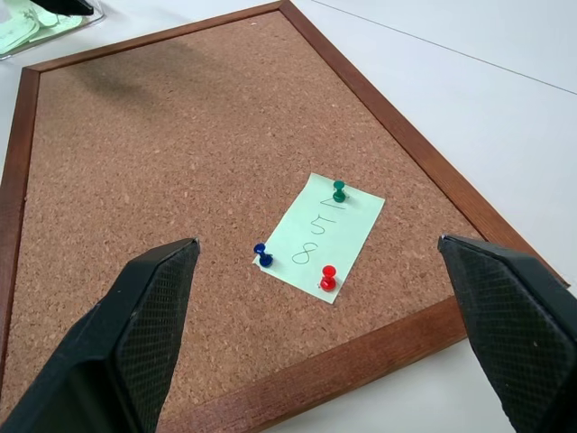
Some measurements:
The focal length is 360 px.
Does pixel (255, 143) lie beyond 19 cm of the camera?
yes

